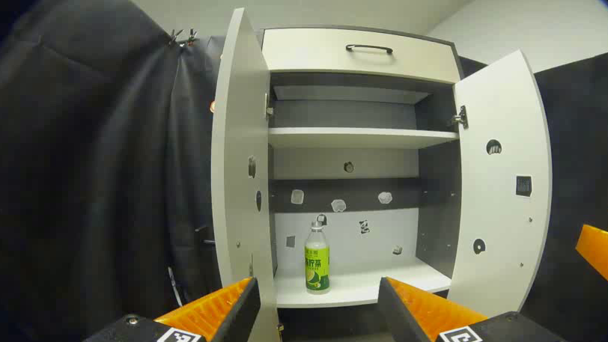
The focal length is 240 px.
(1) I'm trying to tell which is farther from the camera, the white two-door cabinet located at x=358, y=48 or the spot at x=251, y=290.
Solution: the white two-door cabinet located at x=358, y=48
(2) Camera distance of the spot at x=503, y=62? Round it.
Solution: 30 centimeters
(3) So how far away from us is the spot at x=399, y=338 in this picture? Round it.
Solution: 9 centimeters
